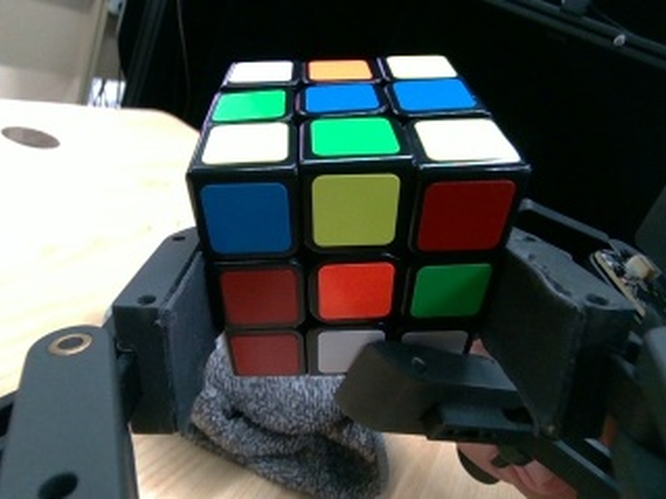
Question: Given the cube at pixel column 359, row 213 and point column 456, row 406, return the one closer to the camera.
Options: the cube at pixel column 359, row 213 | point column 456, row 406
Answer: the cube at pixel column 359, row 213

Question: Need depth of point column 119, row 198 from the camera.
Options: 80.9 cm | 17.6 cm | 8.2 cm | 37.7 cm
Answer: 37.7 cm

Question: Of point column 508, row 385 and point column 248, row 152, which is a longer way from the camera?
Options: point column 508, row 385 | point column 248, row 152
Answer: point column 508, row 385

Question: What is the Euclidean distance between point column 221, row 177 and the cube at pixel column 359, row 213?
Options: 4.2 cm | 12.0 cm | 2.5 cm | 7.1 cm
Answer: 2.5 cm

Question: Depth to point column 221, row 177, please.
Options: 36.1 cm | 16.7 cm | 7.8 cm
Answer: 7.8 cm

